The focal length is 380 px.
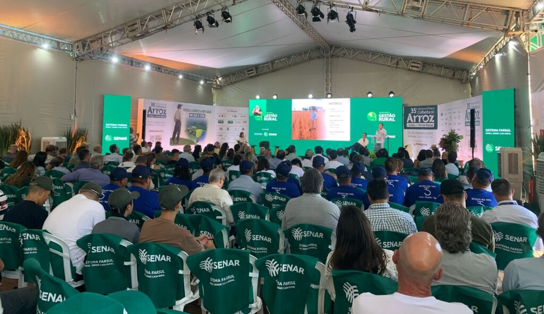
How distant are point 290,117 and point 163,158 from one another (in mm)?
7961

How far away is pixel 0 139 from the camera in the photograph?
9.86 meters

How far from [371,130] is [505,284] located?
13225mm

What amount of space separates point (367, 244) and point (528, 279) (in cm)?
83

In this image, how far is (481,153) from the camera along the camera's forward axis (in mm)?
10242

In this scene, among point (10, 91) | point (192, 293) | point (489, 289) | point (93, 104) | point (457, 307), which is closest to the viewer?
point (457, 307)

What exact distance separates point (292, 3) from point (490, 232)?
10413mm

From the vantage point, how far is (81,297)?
1.12 meters

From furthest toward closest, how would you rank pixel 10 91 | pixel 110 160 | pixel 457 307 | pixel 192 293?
pixel 10 91 → pixel 110 160 → pixel 192 293 → pixel 457 307

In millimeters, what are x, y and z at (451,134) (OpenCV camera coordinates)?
(5380, -668, 11500)

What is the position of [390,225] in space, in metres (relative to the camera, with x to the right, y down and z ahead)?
(0.91, 0.53, 2.95)

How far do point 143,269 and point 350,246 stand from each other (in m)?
1.33

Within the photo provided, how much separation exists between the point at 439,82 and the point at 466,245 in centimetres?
1478

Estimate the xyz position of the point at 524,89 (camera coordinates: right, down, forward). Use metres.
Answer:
(5.48, -1.47, 8.35)

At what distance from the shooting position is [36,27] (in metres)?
10.2

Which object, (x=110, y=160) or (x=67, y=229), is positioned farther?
(x=110, y=160)

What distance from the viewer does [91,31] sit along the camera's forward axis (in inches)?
440

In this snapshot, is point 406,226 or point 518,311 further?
point 406,226

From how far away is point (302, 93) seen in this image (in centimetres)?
1750

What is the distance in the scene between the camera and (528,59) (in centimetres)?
809

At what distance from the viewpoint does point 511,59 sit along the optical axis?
362 inches

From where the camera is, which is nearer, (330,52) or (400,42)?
(400,42)

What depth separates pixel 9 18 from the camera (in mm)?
9344
